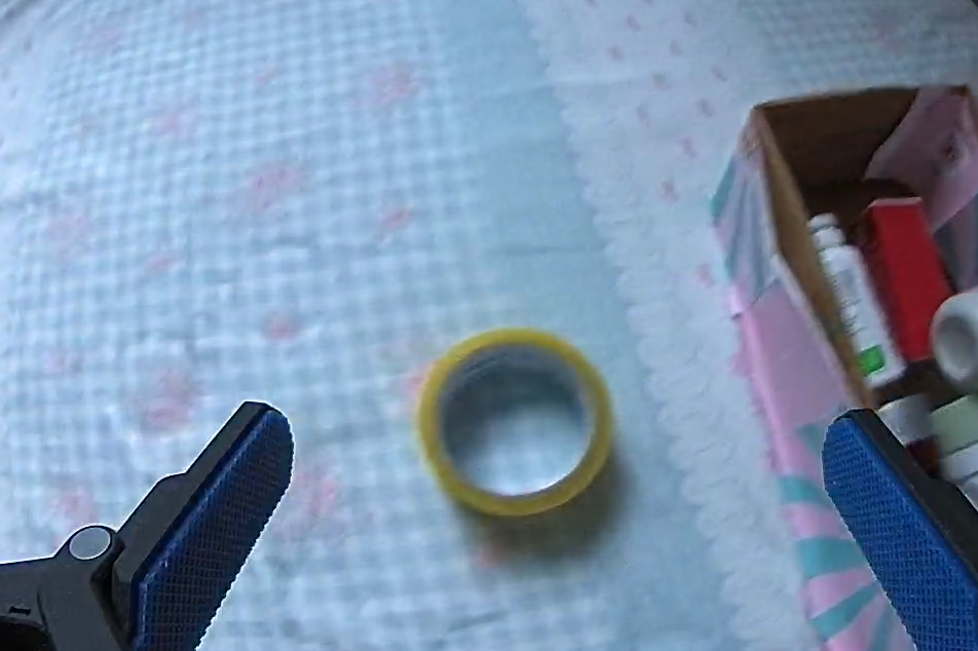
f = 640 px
> Estimate the camera's range to the yellow tape roll.
~0.337 m
> Find the true width of the yellow tape roll.
~0.093 m
> From where this photo was taken, how far away is the box at [830, 151]?
~0.366 m
